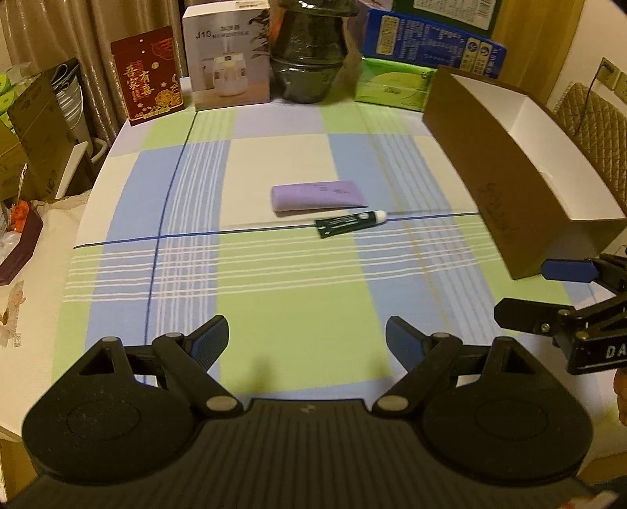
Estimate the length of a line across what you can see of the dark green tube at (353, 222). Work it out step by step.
Physical size ≈ 8.3 cm
Endpoints: (317, 229), (387, 217)
Size in pixels = √((387 − 317)² + (229 − 217)²) = 71 px
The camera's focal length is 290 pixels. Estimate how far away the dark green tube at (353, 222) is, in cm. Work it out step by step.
Distance from the camera = focal length × physical size / size in pixels = 290 × 8.3 / 71 = 33.9 cm
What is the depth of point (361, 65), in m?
0.43
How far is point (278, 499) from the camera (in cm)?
3.5
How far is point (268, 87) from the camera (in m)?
0.44
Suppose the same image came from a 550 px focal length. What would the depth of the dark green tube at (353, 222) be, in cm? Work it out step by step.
Distance from the camera = focal length × physical size / size in pixels = 550 × 8.3 / 71 = 64.3 cm
